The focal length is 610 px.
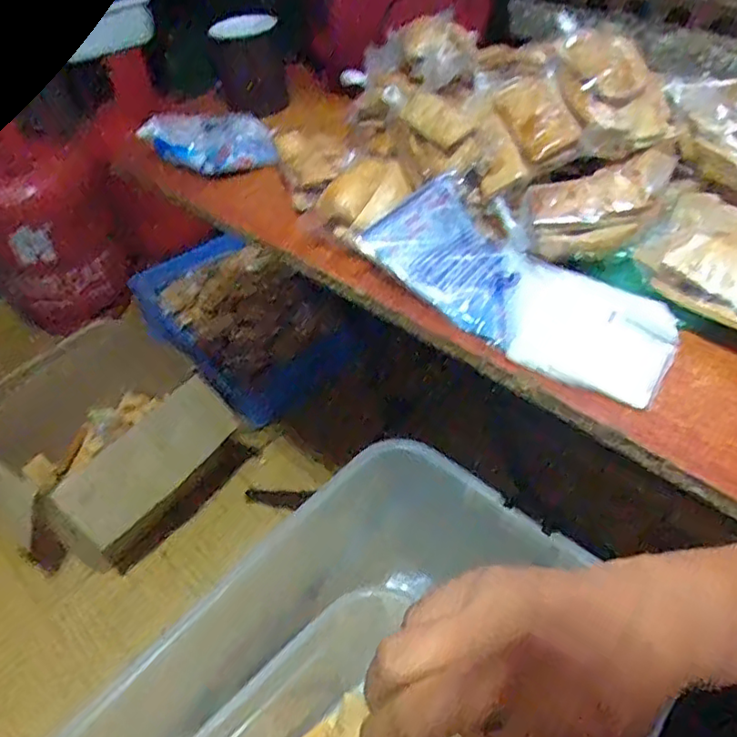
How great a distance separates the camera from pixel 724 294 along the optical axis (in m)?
0.426

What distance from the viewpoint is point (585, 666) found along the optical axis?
0.698 feet

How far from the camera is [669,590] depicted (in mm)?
247

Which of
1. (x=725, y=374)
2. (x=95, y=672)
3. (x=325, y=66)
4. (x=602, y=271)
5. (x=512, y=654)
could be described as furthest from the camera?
(x=95, y=672)

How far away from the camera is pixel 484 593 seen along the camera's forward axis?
0.229 metres

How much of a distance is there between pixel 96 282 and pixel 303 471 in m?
0.689

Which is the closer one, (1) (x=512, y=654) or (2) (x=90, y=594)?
(1) (x=512, y=654)

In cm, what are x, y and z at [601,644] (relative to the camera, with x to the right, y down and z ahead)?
(8.4, 9.9, 21.8)

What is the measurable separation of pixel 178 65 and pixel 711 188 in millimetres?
1096

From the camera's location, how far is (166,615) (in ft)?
3.590

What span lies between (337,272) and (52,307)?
3.890 ft

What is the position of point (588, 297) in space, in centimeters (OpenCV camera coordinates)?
(16.6, -5.3, 45.9)

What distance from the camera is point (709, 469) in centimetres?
37.2

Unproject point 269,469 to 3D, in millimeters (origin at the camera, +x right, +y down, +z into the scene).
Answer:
(-199, 202, 1223)

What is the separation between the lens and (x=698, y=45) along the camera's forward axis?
22.71 inches

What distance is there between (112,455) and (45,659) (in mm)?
367

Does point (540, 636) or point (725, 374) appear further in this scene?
point (725, 374)

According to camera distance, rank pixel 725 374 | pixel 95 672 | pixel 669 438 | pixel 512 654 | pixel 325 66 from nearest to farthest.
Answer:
pixel 512 654, pixel 669 438, pixel 725 374, pixel 325 66, pixel 95 672

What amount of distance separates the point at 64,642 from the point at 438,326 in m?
0.944

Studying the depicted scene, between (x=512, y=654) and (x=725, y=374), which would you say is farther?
(x=725, y=374)

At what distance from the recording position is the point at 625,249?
0.469 metres

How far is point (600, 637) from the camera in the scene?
0.720 feet

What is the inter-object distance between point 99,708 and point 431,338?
0.414m
